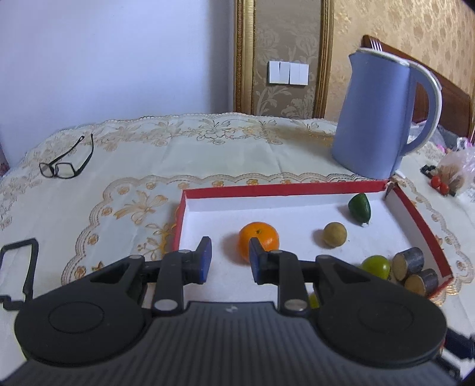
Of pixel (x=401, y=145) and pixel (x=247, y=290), pixel (x=401, y=145) is higher.
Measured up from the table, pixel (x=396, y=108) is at 14.1 centimeters.
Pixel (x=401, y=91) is 17.4 centimeters above the table.
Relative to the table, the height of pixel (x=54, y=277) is 0.0 centimeters.
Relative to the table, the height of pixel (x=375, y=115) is 11.7 centimeters.
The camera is 20.3 centimeters above the table.
